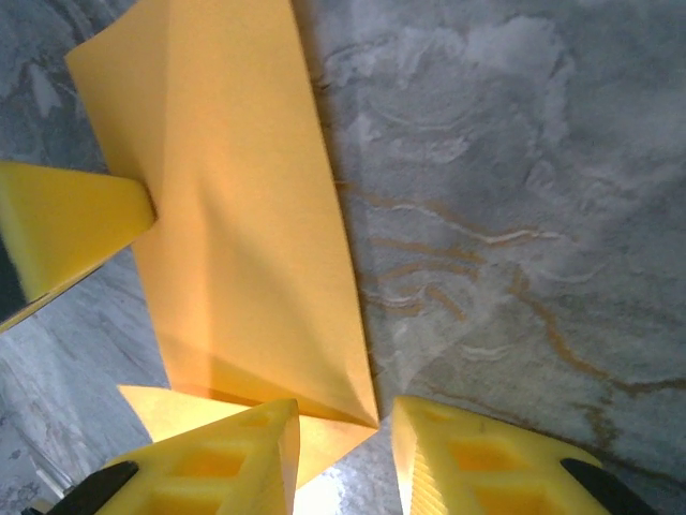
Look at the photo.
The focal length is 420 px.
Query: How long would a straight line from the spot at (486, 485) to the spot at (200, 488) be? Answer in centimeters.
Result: About 4.0 centimeters apart.
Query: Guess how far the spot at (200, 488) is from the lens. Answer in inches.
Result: Estimated at 2.3 inches.
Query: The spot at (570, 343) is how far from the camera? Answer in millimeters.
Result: Somewhere near 64 millimeters.
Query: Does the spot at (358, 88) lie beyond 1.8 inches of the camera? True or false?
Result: true
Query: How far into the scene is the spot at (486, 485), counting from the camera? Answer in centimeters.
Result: Around 5.8 centimeters.
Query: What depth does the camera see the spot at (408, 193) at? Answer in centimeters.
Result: Roughly 7.3 centimeters from the viewpoint.
